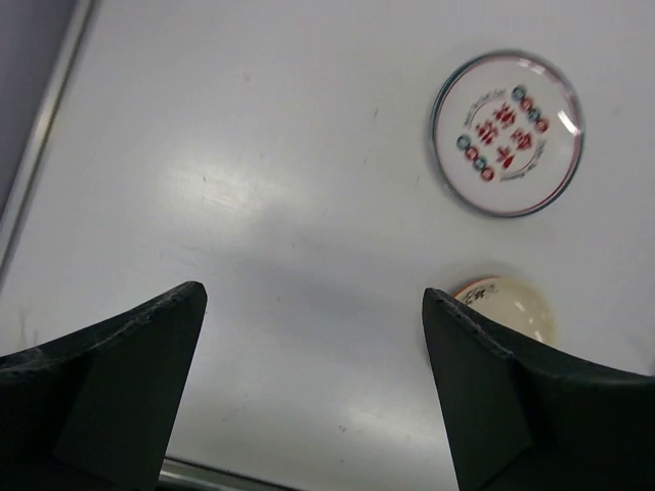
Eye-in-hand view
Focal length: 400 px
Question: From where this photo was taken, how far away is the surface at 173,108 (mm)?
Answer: Seen from the camera, the surface at 173,108 lies at a depth of 412 millimetres.

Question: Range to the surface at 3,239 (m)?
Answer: In this image, the depth of the surface at 3,239 is roughly 0.407 metres.

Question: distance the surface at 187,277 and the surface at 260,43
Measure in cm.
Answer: Straight-line distance, the surface at 187,277 to the surface at 260,43: 25.8 centimetres.

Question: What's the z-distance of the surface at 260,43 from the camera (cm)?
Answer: Relative to the camera, the surface at 260,43 sits at a depth of 41.8 centimetres.

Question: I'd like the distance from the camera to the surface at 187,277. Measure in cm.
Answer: The surface at 187,277 sits 42.6 centimetres from the camera.

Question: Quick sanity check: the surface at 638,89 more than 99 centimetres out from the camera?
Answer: no

